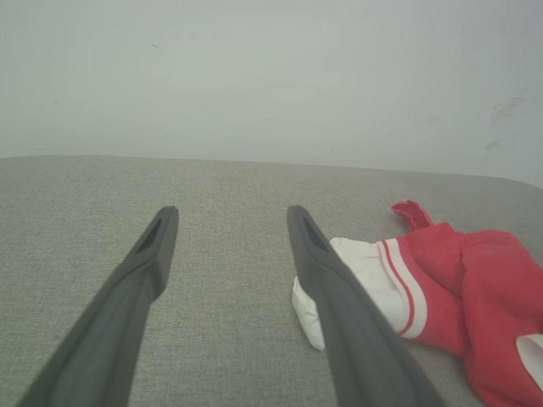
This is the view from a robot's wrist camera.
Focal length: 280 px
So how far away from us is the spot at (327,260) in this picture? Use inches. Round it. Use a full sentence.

Looking through the camera, the spot at (327,260) is about 3 inches away.

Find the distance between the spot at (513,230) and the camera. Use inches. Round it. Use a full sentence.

In this image, the depth of the spot at (513,230) is roughly 16 inches.

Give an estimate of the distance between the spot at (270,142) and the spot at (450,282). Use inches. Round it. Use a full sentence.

Between the spot at (270,142) and the spot at (450,282), the distance is 19 inches.

